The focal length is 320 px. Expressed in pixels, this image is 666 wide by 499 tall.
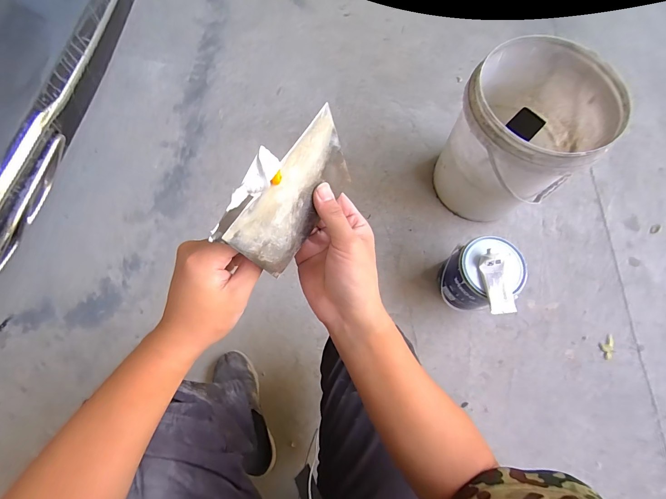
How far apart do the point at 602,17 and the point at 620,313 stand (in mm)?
1039

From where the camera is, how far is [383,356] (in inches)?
11.54

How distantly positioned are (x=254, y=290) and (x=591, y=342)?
2.876 ft

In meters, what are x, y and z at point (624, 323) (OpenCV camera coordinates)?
(0.771, 0.196, 0.841)

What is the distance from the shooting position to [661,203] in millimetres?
946

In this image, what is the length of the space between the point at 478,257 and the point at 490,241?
0.160 ft

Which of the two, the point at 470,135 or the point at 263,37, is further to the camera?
the point at 263,37

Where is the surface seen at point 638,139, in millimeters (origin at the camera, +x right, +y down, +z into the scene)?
(990, -355, 1028)

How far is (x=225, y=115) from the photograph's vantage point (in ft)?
3.281

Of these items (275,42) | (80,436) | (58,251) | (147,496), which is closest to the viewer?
(80,436)

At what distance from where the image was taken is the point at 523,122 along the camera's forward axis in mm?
818

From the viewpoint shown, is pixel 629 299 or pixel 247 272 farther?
pixel 629 299

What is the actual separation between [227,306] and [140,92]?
3.414 ft

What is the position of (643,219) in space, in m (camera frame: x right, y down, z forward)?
(0.901, -0.088, 0.923)

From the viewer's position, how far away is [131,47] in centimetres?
105.4

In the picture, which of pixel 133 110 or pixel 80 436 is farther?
pixel 133 110

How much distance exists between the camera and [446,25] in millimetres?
1119

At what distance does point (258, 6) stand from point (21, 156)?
1.020 m

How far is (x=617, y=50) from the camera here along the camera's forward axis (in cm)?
114.2

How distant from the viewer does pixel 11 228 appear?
49.5 centimetres

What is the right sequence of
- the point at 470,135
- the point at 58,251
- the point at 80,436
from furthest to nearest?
the point at 58,251 → the point at 470,135 → the point at 80,436

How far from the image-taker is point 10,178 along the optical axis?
19.00 inches

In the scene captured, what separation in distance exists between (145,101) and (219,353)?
0.808 m
